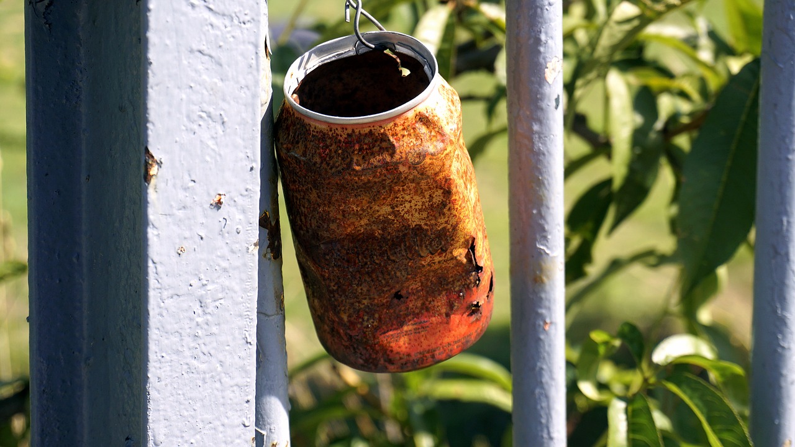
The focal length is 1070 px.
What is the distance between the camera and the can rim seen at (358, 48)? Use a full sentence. From the viewpoint of this photo, the can rim seen at (358, 48) is 389 mm away.
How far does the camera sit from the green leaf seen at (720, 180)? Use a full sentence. The green leaf seen at (720, 180) has a depth from the camera of 482 mm.
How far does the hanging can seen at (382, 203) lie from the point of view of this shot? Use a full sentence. Relative to the camera, the hanging can seen at (382, 203) sits at a depth of 359 mm.
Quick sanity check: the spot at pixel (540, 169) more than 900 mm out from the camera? No
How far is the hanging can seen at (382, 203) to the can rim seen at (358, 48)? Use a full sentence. The hanging can seen at (382, 203) and the can rim seen at (358, 48) sit about 65 mm from each other.
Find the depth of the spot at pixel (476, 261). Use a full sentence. The spot at pixel (476, 261) appears at a camera distance of 384 mm.
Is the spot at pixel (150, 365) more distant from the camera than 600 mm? No
